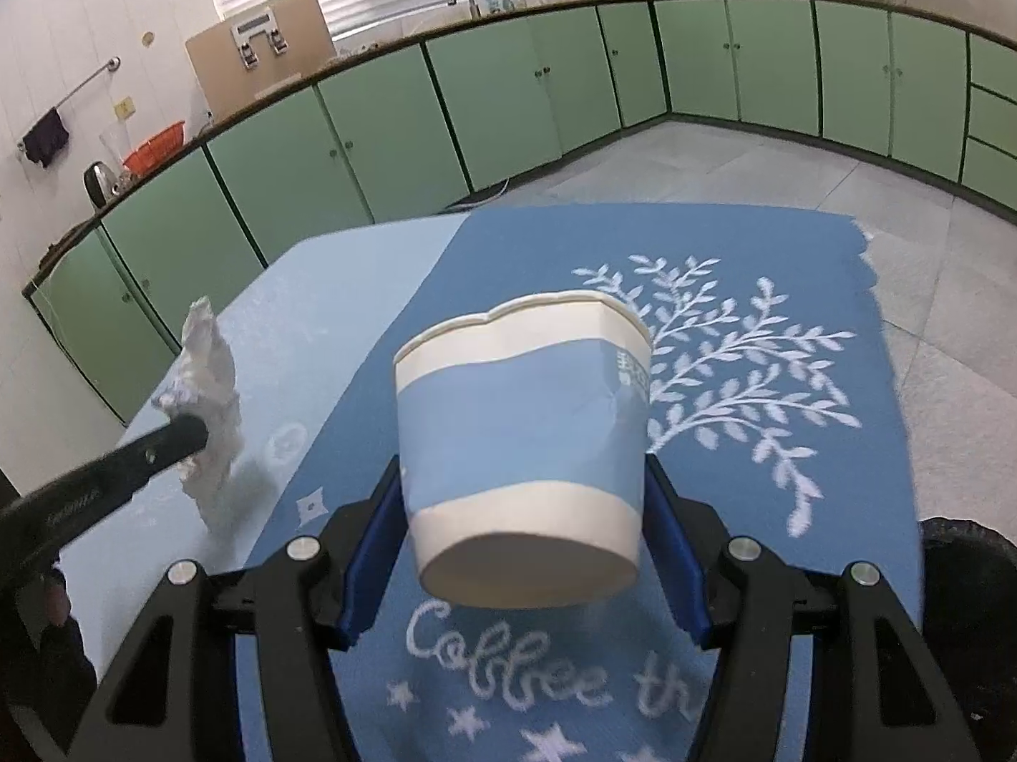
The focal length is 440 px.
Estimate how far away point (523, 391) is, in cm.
9.4
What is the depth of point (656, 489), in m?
0.10
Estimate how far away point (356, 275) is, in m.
0.36
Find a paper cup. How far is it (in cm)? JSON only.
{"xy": [522, 406], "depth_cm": 9.1}
